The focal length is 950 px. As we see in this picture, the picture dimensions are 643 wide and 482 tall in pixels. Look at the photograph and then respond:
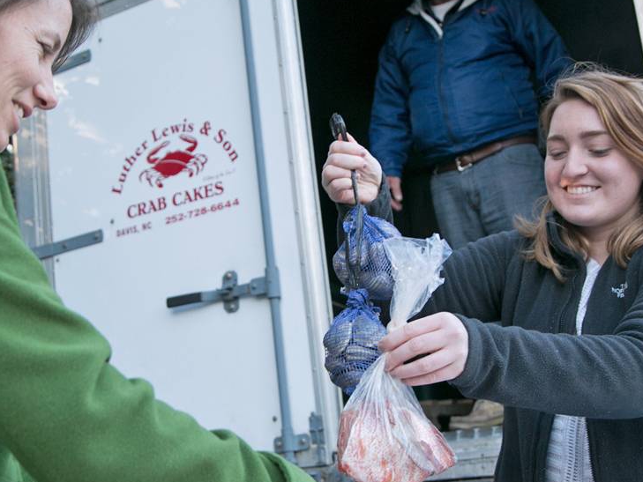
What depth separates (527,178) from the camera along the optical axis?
4011 millimetres

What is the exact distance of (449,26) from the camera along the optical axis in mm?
4295

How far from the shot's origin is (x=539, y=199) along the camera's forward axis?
7.78 ft

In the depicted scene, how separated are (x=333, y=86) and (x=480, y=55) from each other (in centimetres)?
113

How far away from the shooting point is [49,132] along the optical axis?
4.12 metres

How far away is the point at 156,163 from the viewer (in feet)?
12.5

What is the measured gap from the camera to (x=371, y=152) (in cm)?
447

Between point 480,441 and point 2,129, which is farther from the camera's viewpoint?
point 480,441

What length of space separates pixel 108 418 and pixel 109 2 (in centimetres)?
333

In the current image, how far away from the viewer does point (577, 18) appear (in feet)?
17.3

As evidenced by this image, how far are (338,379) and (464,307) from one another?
573 mm

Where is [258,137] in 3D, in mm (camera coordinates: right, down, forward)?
(-235, -387, 3558)

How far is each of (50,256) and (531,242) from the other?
2509mm

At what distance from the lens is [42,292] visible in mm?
1051

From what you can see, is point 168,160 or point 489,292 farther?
point 168,160

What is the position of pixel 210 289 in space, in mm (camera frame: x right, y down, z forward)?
(-420, 183, 3577)

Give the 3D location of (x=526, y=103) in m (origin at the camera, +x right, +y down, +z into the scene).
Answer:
(0.89, -0.60, 4.14)

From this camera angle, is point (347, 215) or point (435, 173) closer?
point (347, 215)

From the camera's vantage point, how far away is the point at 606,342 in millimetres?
1594

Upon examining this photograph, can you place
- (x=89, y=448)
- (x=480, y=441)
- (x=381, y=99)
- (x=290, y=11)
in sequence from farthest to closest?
(x=381, y=99), (x=290, y=11), (x=480, y=441), (x=89, y=448)

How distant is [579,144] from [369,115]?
3.45m

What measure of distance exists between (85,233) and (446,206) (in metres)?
1.55

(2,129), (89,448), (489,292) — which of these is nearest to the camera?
(89,448)
